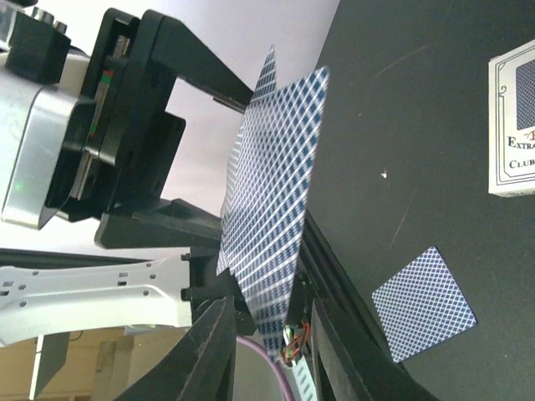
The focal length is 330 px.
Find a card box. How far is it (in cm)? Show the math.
Location: (512, 125)
Edges: (511, 50), (511, 195)
Apparent size = 195 - 50 = 145 px
Physical size: about 9.0 cm
Distance = focal length * physical size / apparent size = 330 * 9.0 / 145 = 20.5 cm
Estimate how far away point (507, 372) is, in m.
0.192
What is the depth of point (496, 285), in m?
0.204
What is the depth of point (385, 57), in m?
0.342
